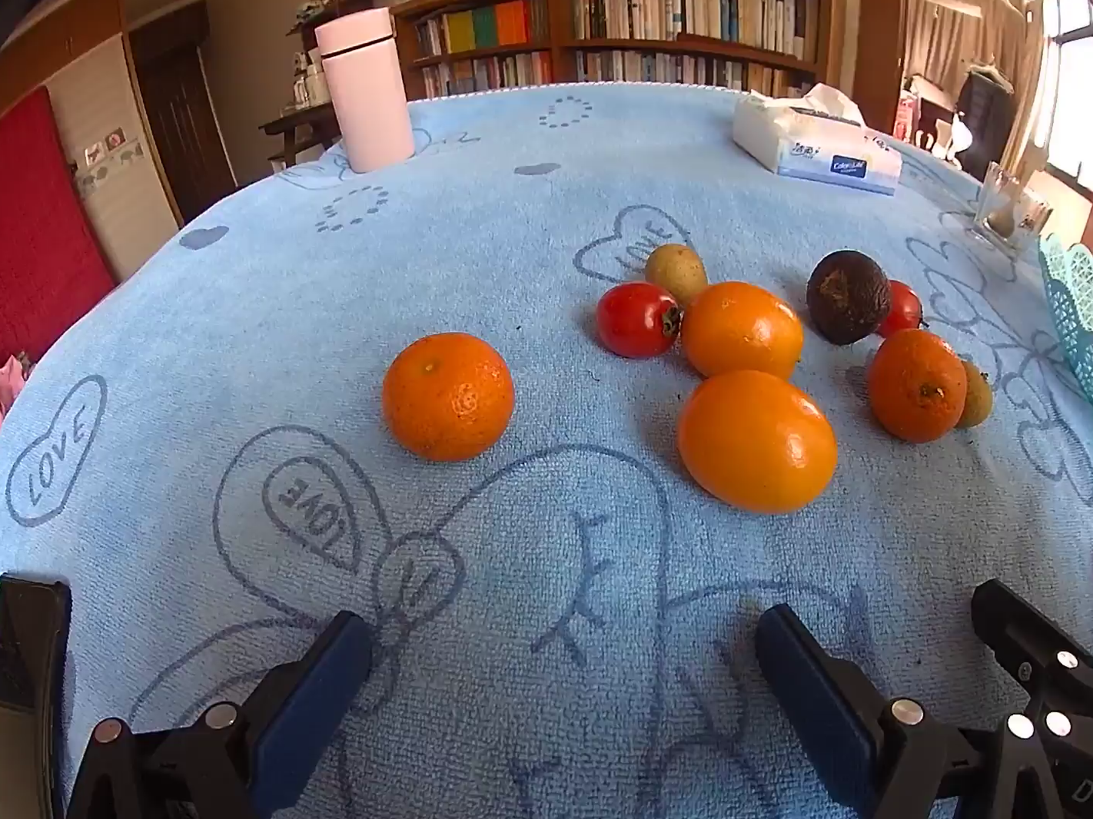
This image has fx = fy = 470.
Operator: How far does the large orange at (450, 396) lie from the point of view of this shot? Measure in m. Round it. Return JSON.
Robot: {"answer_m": 0.12}
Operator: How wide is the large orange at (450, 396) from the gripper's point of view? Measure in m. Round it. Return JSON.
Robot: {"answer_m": 0.04}
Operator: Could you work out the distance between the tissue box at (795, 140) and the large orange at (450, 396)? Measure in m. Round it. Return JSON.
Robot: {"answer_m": 0.32}
